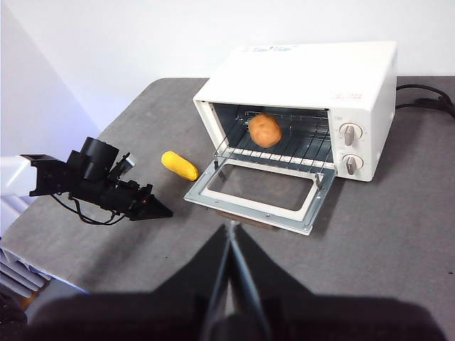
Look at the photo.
From the camera's perspective, is 'to the right of the yellow corn cob' a wrong description of where the orange-brown potato is?

No.

A point further along the ray from the orange-brown potato past the yellow corn cob lies on which side of the yellow corn cob, right or left?

Left.

